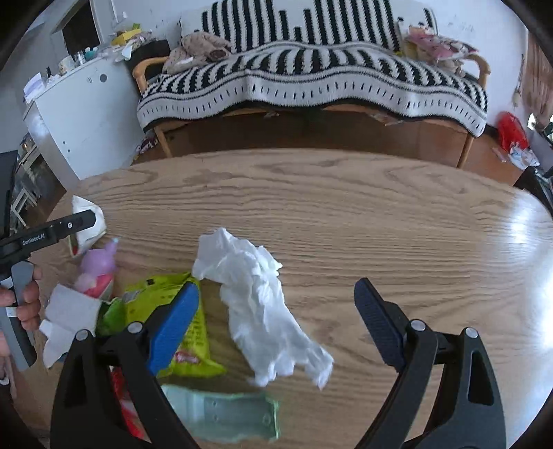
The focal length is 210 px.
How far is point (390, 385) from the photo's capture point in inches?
3.86

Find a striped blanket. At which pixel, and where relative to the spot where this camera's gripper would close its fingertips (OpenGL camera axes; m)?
(311, 75), offset (0.116, 0.561, -0.469)

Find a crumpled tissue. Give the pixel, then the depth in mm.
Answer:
[262,304], 118 mm

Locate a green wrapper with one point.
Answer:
(189, 334)

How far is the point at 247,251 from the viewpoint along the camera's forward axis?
0.448 feet

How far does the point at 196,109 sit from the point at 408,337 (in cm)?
95.0

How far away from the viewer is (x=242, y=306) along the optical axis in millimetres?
126

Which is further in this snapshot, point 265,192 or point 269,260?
point 265,192

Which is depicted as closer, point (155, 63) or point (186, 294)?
point (186, 294)

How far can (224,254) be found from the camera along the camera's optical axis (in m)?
0.141

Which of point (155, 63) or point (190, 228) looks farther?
point (155, 63)

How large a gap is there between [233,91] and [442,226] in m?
0.796

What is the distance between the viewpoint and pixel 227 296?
0.133 metres

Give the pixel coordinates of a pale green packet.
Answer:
[224, 414]

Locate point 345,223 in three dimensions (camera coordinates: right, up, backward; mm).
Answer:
(60, 2, -182)

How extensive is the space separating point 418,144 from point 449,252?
3.870 feet

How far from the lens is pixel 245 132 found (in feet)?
3.934

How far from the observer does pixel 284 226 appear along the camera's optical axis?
189 mm

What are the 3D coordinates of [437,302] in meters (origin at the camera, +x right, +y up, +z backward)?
(0.127, -0.060, -0.125)

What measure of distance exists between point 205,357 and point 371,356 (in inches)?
4.35

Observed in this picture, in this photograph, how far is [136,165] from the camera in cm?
31.2
